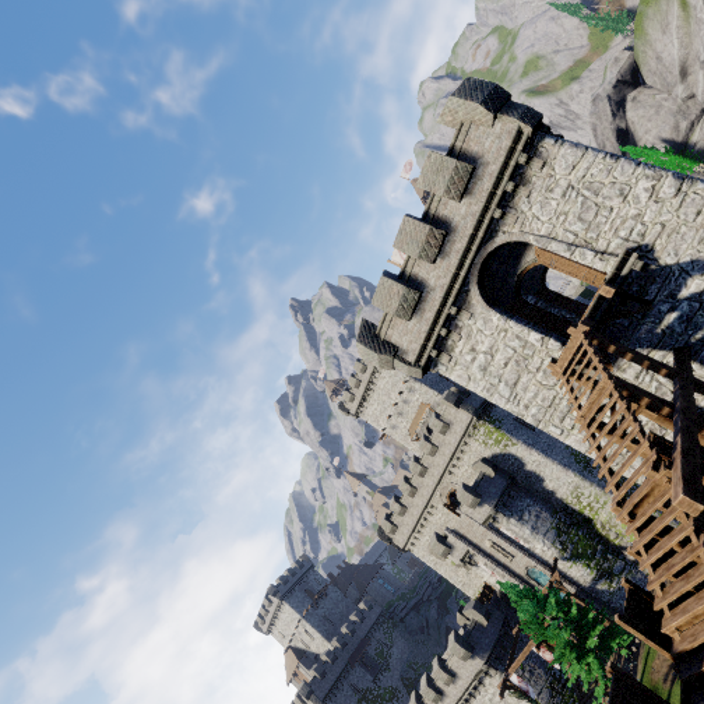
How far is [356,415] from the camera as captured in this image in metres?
66.8

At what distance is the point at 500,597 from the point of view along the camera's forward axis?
48455 mm

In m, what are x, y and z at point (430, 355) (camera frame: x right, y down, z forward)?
(3.39, 0.11, 18.83)

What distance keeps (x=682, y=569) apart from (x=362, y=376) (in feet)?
183

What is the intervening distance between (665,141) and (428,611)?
86175 mm

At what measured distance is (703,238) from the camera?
13881mm

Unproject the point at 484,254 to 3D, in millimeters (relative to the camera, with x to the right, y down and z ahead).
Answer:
(5176, -3797, 17229)

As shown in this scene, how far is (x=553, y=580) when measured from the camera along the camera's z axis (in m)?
39.0

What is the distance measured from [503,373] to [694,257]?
719 centimetres

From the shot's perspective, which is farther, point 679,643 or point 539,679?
point 539,679

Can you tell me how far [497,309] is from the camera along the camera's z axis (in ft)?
58.3

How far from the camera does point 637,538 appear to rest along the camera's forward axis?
9777mm

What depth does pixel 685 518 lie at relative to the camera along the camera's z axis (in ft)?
28.2

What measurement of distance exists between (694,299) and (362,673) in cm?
7698

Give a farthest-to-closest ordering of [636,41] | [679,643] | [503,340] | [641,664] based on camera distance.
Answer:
1. [636,41]
2. [641,664]
3. [503,340]
4. [679,643]

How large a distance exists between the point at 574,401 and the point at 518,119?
979 centimetres

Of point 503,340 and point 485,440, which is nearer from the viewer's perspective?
point 503,340

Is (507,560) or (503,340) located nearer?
(503,340)

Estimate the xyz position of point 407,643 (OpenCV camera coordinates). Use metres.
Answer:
(9.72, 49.62, 77.84)

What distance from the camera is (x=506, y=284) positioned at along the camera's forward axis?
18.2 metres

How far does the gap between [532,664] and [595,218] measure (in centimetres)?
4409

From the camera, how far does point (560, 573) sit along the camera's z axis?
4184cm

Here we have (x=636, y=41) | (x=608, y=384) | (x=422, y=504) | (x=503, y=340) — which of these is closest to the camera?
(x=608, y=384)
